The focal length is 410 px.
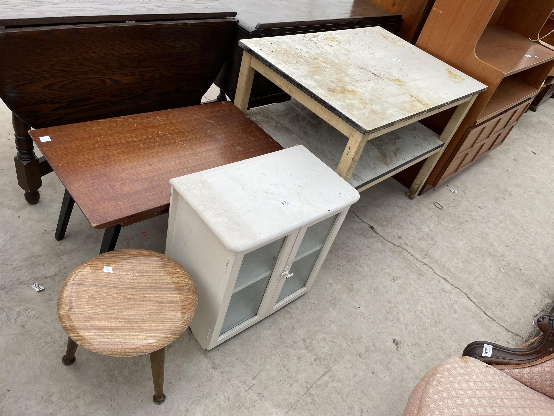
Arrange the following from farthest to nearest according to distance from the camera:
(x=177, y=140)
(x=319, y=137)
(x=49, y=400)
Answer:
1. (x=319, y=137)
2. (x=177, y=140)
3. (x=49, y=400)

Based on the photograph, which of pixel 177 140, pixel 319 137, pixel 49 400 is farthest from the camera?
pixel 319 137

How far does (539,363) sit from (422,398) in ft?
1.52

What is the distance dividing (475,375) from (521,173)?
2.63m

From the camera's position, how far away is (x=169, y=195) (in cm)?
156

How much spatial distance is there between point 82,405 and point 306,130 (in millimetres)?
1629

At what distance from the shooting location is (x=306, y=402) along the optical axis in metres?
1.63

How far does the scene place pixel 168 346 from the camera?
168 centimetres

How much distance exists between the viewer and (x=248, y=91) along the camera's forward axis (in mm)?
2117

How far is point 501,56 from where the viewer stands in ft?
8.41

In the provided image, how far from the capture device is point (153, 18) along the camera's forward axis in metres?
1.80

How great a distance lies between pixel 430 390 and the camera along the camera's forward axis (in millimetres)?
1373

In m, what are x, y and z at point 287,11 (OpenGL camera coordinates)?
(0.06, 1.16, -2.39)

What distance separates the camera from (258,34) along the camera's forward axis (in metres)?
2.09

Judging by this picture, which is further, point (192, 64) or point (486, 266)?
point (486, 266)

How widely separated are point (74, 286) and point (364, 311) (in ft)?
4.41

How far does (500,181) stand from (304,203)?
2.51 metres

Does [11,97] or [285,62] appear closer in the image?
[11,97]

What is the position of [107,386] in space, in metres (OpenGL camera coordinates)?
(-0.63, -0.66, -1.51)

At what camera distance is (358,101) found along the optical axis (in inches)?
69.9

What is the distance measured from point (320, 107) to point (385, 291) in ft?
3.45

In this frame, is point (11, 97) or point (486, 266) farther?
point (486, 266)

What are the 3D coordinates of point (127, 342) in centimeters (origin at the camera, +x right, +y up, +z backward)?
(-45, -41, -122)
